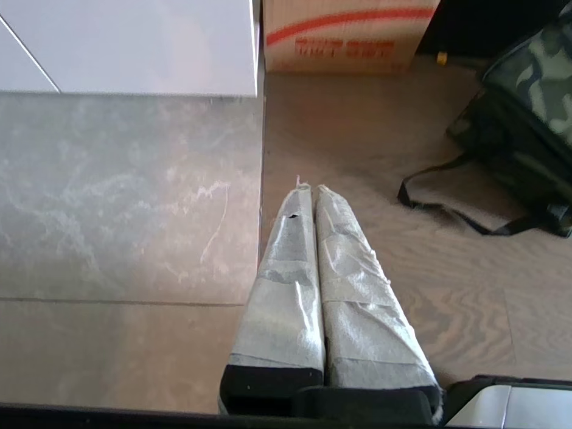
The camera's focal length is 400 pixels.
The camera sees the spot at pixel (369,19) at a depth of 713 mm.
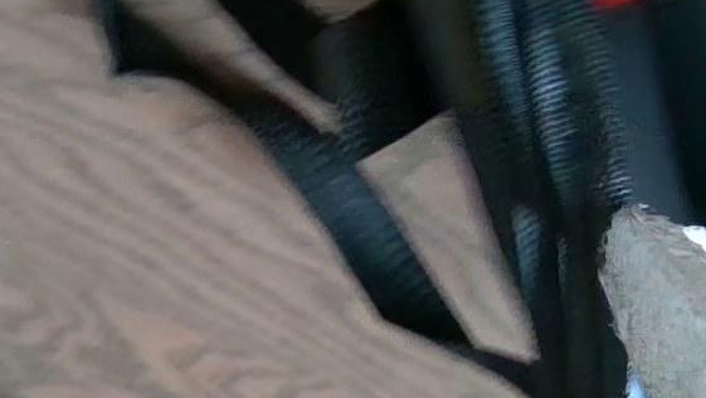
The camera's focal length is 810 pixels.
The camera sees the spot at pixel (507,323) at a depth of 321 mm.
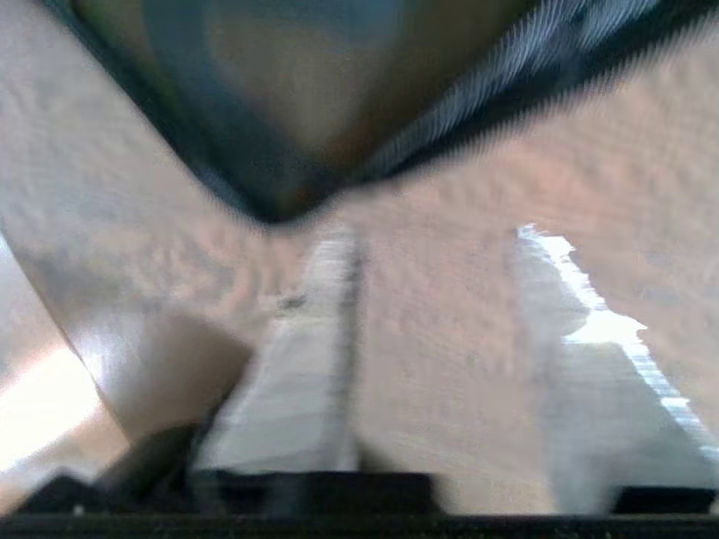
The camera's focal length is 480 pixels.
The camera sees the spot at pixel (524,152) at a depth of 279 mm.
